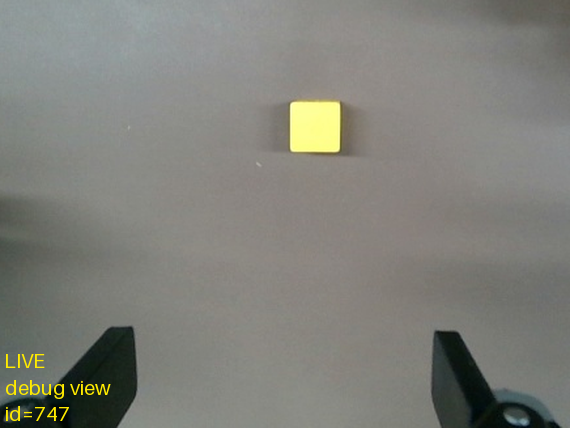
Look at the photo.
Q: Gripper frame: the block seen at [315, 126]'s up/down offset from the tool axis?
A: Around 5.3 cm up, I think.
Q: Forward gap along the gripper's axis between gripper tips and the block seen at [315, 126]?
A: Around 34.4 cm to go.
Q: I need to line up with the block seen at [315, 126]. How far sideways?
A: For the block seen at [315, 126]: 0.8 cm to the right.
